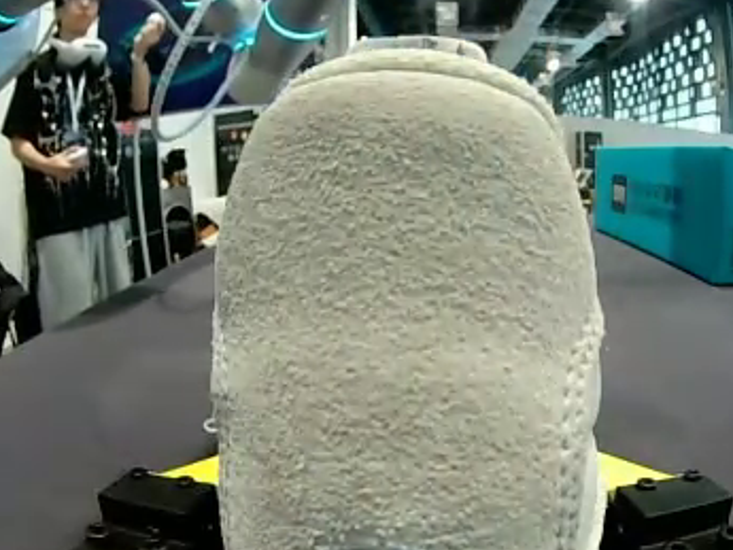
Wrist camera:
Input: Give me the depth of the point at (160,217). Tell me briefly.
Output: Close to 2.726 meters.
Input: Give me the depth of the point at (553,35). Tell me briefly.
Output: Close to 6.348 meters.
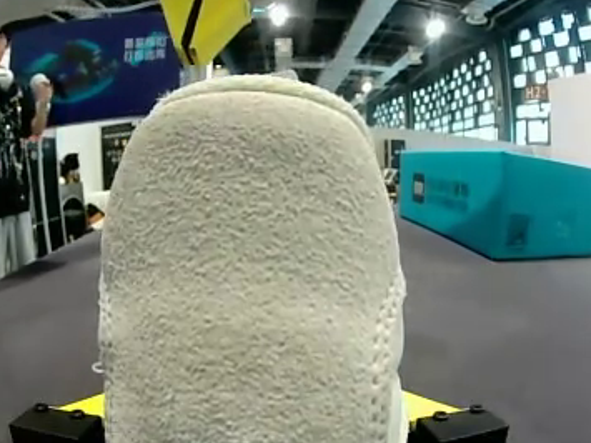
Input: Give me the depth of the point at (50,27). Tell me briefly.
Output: Close to 1.388 meters.
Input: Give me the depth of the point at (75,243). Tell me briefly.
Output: Close to 0.508 meters.
